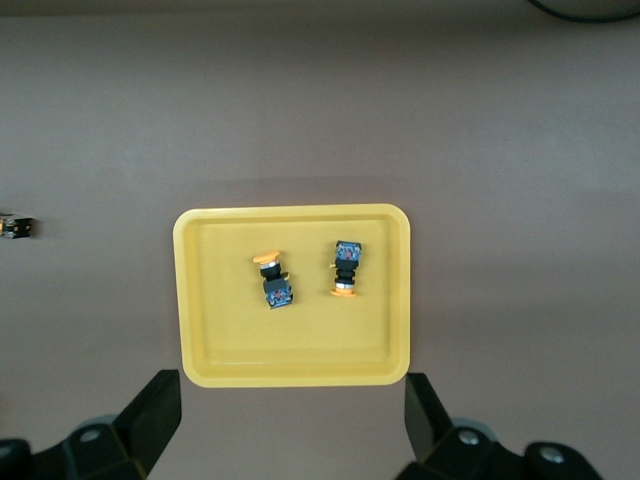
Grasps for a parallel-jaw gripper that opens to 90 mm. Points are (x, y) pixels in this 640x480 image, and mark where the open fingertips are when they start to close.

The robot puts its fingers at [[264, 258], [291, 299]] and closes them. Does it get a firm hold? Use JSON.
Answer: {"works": false, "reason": "too_narrow"}

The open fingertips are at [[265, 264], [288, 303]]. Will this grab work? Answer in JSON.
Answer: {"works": false, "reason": "finger_hits_object"}

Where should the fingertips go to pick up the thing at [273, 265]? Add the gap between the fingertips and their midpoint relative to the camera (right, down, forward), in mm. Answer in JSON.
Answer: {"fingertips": [[258, 282], [294, 273]], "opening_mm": 55, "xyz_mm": [-68, 54, 571]}

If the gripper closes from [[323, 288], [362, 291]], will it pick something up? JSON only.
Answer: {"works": true}

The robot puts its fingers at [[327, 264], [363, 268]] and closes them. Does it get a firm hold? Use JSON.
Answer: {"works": true}

